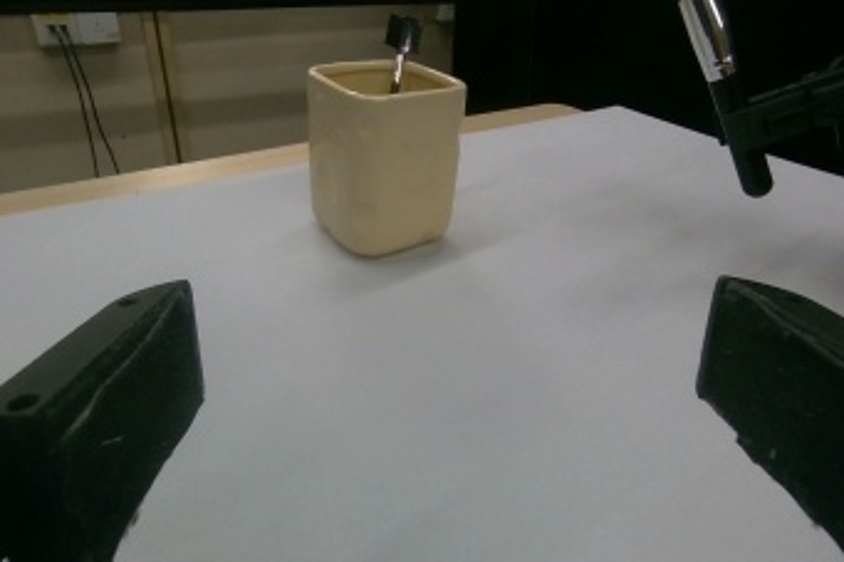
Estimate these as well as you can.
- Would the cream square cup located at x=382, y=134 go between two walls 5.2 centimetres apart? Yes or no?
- No.
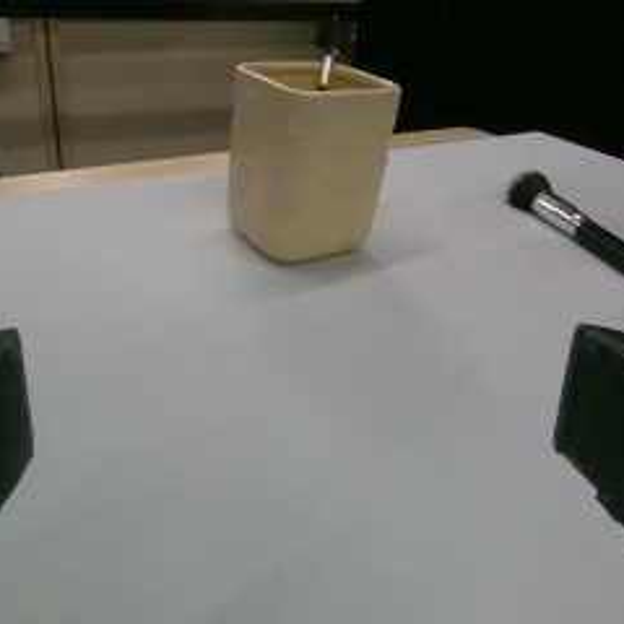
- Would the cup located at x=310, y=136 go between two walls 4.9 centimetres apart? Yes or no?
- No.
